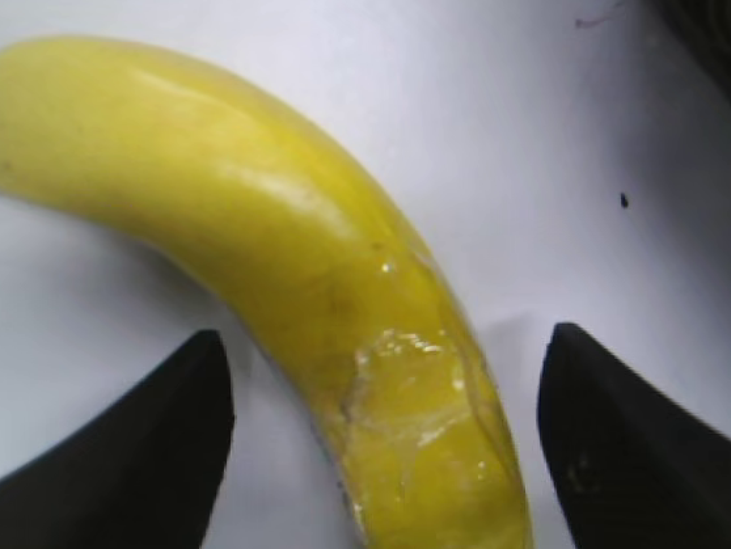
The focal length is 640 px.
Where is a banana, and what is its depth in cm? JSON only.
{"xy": [290, 261], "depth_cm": 10.0}
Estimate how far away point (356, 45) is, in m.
0.123
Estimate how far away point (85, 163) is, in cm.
9.8
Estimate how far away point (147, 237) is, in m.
0.103
